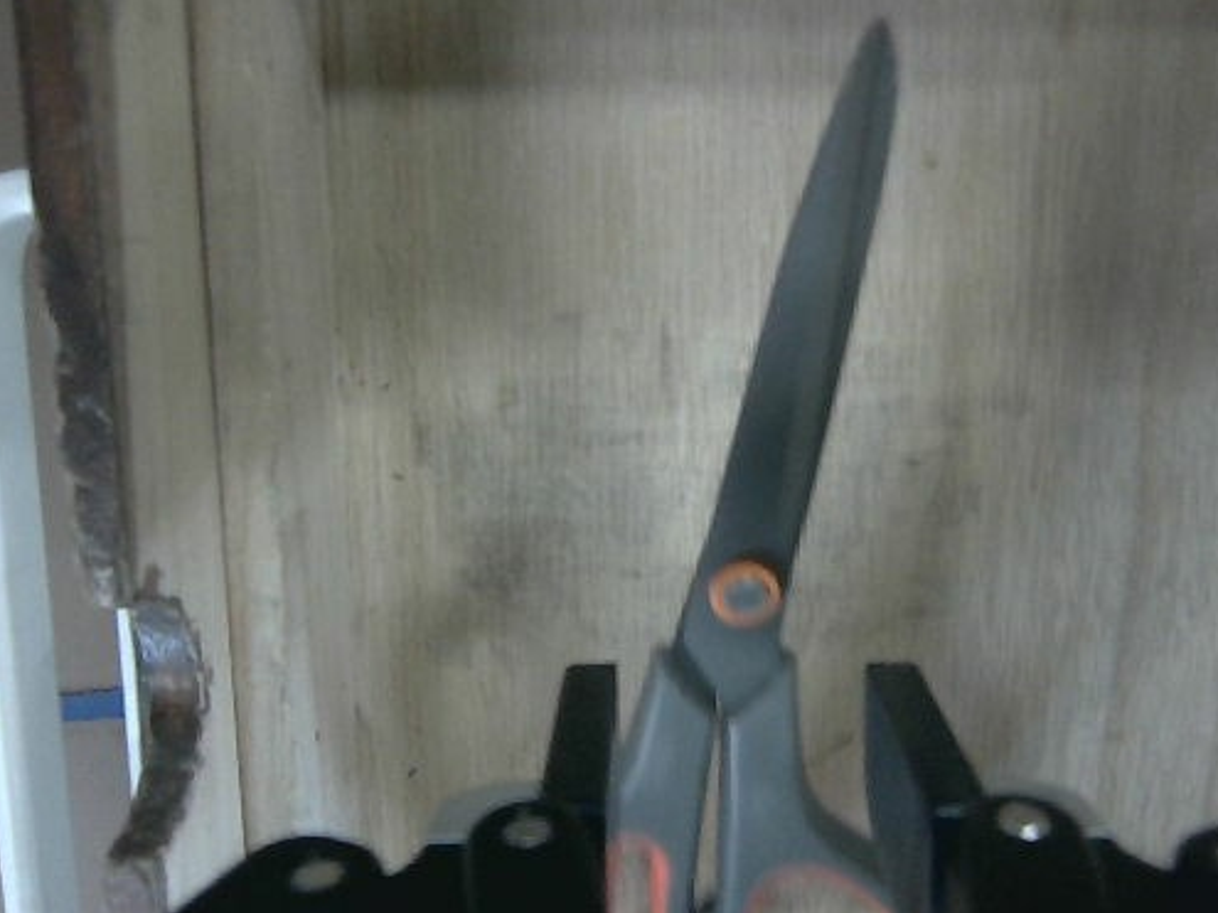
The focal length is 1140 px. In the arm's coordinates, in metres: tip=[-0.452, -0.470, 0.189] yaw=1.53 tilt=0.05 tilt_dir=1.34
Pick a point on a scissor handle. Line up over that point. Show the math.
Scissor handle: at (783, 842)
Where the gripper would land: (725, 768)
Error right in the image ≈ 0.012 m
Error up in the image ≈ -0.022 m
Image right, in the arm's axes = (cos(yaw), sin(yaw)) = (cos(1.53), sin(1.53)) = (0.041, 0.999)
Image up, in the arm's axes = (-sin(yaw), cos(yaw)) = (-0.999, 0.041)
Move = error right · image right + error up · image up = 0.012 · (0.041, 0.999) + (-0.022) · (-0.999, 0.041) = (0.022, 0.011) m
New position = tip + move = (-0.452, -0.470) + (0.022, 0.011) = (-0.430, -0.459) m
Distance to move = √(0.022² + 0.011²) = 0.025 m
Lined up already (within 0.02 m)? 0.025 ≥ 0.02, so no
